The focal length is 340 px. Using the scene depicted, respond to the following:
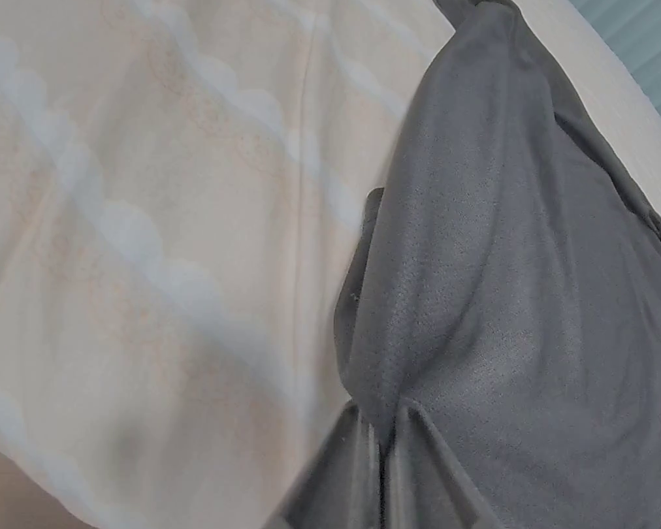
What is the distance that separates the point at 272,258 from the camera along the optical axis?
0.12 meters

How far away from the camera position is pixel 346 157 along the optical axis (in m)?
0.15

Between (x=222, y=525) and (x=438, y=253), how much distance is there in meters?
0.12

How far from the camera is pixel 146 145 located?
0.377 feet

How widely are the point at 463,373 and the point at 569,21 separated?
899mm

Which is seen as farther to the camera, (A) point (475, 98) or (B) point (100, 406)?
(A) point (475, 98)

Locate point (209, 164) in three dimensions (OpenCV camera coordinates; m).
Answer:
(-0.047, -0.037, 0.123)

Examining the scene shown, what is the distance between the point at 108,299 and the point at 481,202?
0.523 ft

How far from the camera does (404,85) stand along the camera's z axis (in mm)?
182

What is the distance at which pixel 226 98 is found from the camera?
134 millimetres

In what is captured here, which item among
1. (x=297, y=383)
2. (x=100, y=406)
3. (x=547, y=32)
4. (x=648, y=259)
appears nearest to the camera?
(x=100, y=406)

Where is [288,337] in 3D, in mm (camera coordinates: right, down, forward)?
(-15, 25, 117)

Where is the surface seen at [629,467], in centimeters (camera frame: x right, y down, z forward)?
(19.0, 14.3, 15.4)

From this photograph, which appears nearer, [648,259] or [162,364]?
[162,364]

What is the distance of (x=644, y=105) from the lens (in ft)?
2.19

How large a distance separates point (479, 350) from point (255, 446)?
0.314ft

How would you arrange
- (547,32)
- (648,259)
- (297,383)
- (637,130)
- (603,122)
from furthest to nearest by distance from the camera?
(637,130), (547,32), (603,122), (648,259), (297,383)

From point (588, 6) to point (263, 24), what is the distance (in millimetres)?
1563

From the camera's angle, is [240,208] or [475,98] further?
[475,98]

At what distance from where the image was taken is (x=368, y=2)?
0.656 feet

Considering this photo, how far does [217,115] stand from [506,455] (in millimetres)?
190

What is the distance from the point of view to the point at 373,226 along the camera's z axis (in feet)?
0.47

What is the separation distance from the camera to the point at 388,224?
0.410 feet
